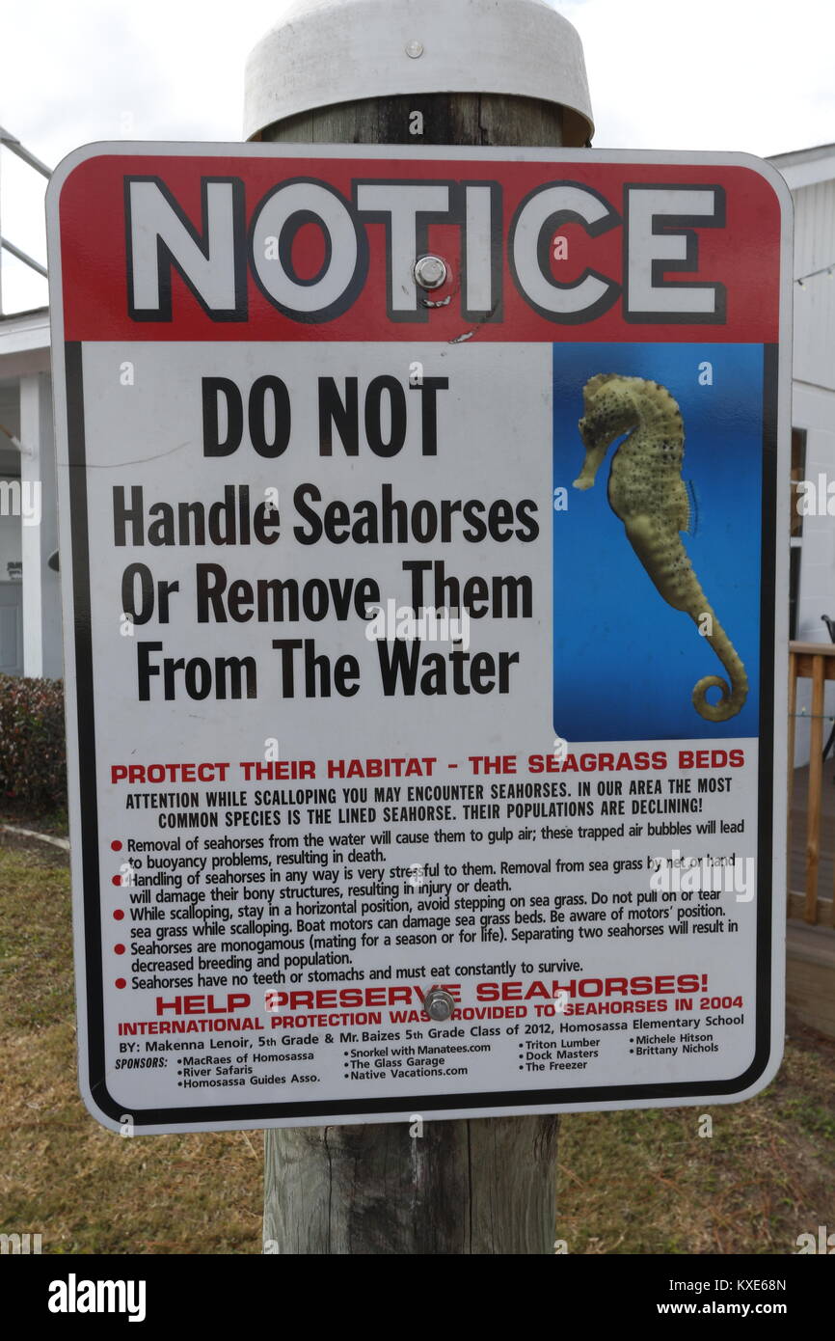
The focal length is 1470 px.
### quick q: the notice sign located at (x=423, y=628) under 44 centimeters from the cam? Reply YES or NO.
NO

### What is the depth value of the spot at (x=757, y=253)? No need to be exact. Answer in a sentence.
Measured from the camera, the spot at (x=757, y=253) is 94 centimeters away.

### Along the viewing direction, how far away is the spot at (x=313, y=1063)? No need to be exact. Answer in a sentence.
The camera is separated from the spot at (x=313, y=1063) by 94 centimeters.

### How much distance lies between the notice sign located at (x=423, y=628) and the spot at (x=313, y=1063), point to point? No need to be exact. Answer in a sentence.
The distance from the notice sign located at (x=423, y=628) to the spot at (x=313, y=1063) is 29 centimeters.

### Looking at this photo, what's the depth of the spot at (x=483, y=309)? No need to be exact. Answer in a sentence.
The camera is separated from the spot at (x=483, y=309) by 92 centimeters.

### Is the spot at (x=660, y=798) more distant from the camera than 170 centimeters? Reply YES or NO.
NO

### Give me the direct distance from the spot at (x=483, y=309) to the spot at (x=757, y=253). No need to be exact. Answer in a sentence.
The spot at (x=483, y=309) and the spot at (x=757, y=253) sit about 18 centimeters from each other.

